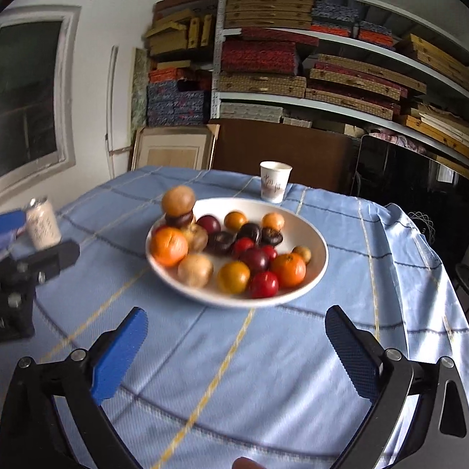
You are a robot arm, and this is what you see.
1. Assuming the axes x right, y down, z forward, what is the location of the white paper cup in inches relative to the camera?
(3.3, -6.3, 18.4)
